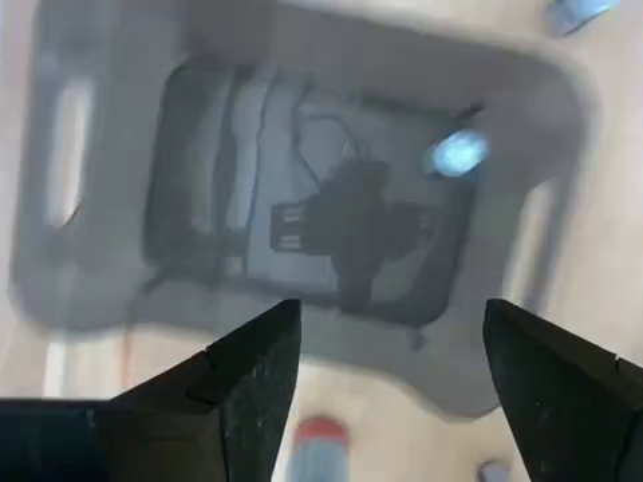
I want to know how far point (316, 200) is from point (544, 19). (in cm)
It's about 15.0 cm.
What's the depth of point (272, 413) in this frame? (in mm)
It's roughly 85 mm from the lens.
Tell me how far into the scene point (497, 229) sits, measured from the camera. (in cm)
Approximately 23.3 cm.
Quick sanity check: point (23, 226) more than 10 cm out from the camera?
yes
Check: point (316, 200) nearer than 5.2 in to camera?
no
